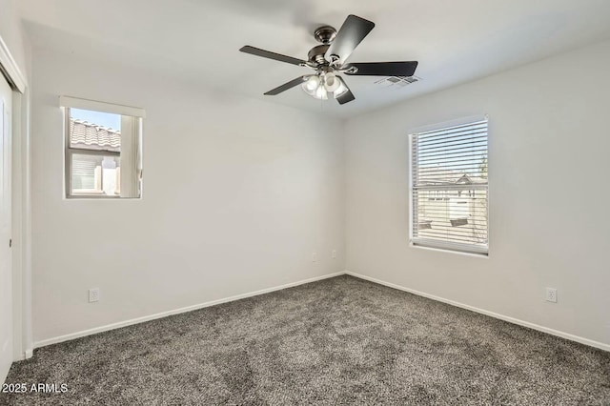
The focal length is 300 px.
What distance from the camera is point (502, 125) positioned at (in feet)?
10.1

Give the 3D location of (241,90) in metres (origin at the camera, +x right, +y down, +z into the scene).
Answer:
(-0.75, -1.34, 3.55)

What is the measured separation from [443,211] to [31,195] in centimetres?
415

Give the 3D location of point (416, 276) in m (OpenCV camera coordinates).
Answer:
(1.45, 0.96, 3.89)

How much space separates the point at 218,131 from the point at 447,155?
2.75 m

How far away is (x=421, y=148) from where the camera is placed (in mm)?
3867

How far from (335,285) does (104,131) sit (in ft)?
10.9

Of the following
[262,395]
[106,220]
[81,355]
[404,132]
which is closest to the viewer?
[262,395]

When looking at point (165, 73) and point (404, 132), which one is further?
point (404, 132)

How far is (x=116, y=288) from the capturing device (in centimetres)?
293

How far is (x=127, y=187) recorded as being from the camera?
309 cm

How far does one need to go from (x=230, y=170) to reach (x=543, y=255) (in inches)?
134

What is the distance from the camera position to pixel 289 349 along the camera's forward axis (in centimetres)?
249

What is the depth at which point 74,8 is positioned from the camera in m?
2.02

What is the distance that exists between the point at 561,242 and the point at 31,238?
462cm

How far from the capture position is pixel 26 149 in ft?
7.64

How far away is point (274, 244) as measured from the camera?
13.4ft

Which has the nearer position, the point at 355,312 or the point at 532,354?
the point at 532,354

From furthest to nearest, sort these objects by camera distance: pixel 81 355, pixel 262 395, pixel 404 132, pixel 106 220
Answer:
pixel 404 132 → pixel 106 220 → pixel 81 355 → pixel 262 395

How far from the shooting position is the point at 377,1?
1968mm

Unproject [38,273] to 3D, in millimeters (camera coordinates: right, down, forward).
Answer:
(-2290, 602, 2578)

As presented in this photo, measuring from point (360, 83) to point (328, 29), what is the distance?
1174 millimetres

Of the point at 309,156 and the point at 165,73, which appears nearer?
the point at 165,73
